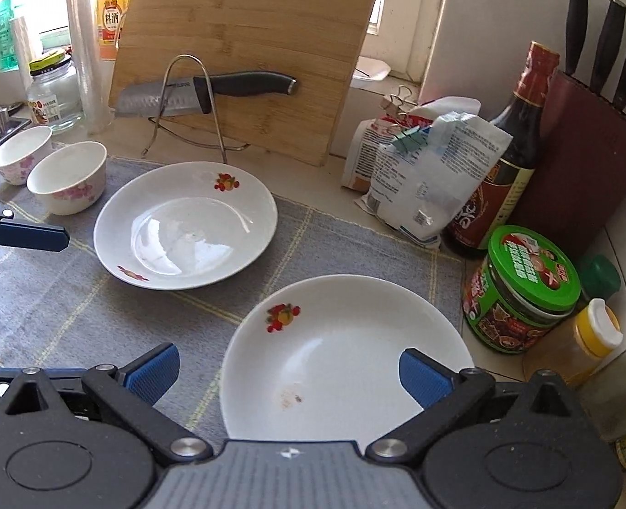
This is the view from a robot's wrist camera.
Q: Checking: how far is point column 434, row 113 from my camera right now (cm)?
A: 34.0 cm
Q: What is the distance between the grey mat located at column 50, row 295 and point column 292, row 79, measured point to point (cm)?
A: 31.9 cm
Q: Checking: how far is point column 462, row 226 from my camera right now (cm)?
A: 34.0 cm
